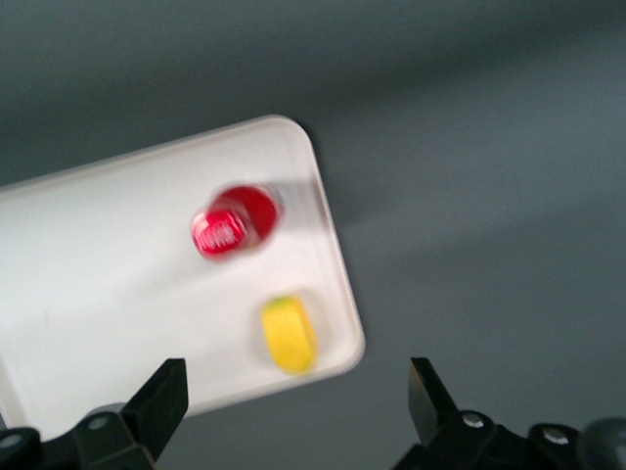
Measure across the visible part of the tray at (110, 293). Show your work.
Real size ≈ 27.5 cm
Edges: (122, 156), (192, 413)
Size in the image = √((192 − 122)² + (413 − 156)²) = 266 px
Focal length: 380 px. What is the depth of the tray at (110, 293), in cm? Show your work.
Distance from the camera = focal length × real size ÷ size in the image = 380 × 27.5 ÷ 266 = 39.3 cm
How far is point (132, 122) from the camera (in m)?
0.357
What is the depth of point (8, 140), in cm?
35.4
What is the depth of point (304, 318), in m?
0.366
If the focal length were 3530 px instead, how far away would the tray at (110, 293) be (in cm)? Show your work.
Distance from the camera = focal length × real size ÷ size in the image = 3530 × 27.5 ÷ 266 = 364.9 cm
